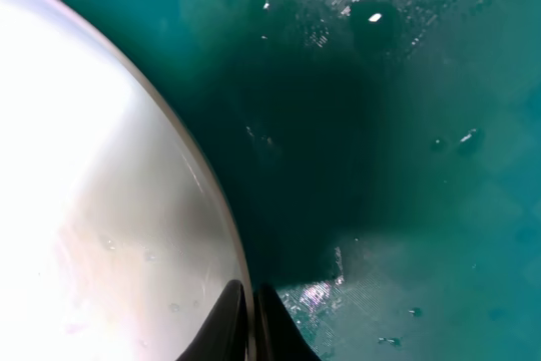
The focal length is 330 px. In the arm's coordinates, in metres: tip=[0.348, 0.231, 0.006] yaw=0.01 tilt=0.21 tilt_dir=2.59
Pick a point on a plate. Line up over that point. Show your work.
Plate: at (62, 201)
Going straight down, the gripper lands at: (251, 285)
Offset right in the image ≈ -0.061 m
Offset up in the image ≈ 0.025 m
Image right, in the arm's axes = (cos(yaw), sin(yaw)) = (cos(0.01), sin(0.01)) = (1.000, 0.010)
Image up, in the arm's axes = (-sin(yaw), cos(yaw)) = (-0.010, 1.000)
Move = offset right × image right + offset up × image up = -0.061 × (1.000, 0.010) + 0.025 × (-0.010, 1.000) = (-0.061, 0.024) m
Goal = tip + move = (0.348, 0.231) + (-0.061, 0.024) = (0.287, 0.255) m
Length of the move = √((-0.061)² + 0.024²) = 0.066 m
Already lined up (within 0.02 m)? 0.066 ≥ 0.02, so no
